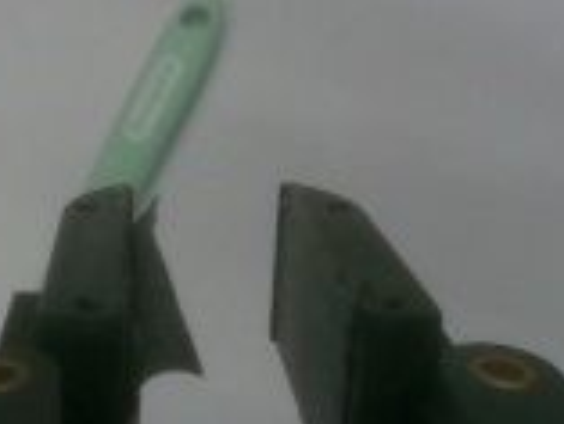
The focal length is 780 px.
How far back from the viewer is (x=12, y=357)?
2.75 inches

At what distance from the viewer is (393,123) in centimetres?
20.0

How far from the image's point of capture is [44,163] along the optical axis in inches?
7.82

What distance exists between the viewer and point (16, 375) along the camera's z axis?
0.068 meters

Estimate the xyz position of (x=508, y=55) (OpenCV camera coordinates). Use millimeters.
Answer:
(54, -39, 205)

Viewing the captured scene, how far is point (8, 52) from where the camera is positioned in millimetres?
208

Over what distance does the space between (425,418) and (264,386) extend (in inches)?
4.25

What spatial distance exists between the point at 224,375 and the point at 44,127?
0.080m

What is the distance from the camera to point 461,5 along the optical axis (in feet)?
0.685

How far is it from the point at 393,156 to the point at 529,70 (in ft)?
0.130

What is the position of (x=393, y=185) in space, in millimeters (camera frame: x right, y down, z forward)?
(26, -7, 196)

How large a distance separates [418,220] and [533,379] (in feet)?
0.390

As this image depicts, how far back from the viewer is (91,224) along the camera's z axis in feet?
0.307

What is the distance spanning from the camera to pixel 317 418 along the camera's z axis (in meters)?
0.089

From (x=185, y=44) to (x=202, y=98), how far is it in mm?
15

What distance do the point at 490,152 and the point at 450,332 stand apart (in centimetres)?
4.4

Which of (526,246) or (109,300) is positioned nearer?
(109,300)

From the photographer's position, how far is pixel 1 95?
204 millimetres

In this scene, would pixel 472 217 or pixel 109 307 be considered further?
pixel 472 217

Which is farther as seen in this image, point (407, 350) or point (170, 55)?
point (170, 55)

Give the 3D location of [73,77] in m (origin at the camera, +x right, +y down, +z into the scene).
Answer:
(-0.057, -0.037, 0.205)
